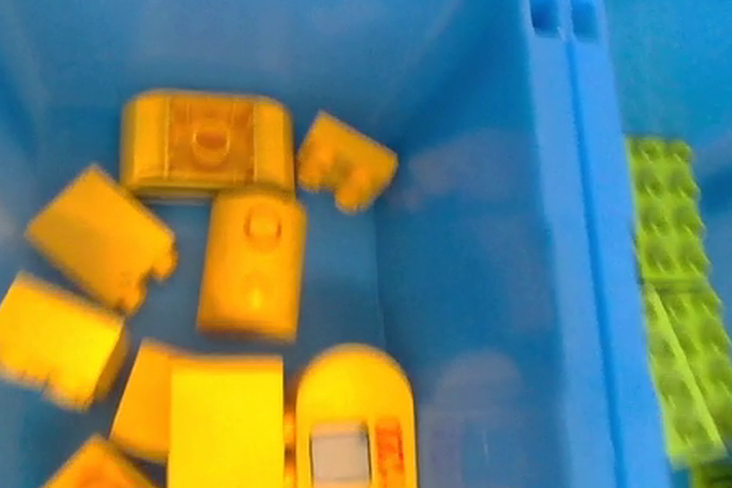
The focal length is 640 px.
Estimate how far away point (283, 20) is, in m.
0.19
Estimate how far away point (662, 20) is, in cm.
19.1
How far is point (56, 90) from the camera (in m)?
0.22
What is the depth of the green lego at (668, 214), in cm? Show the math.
Physical size: about 6.1 cm
Endpoints: (663, 138), (674, 282)
Apparent size = sqrt((674 - 663)^2 + (282 - 138)^2) = 144 px
Distance from the camera = focal length * physical size / apparent size = 640 * 6.1 / 144 = 27.1 cm
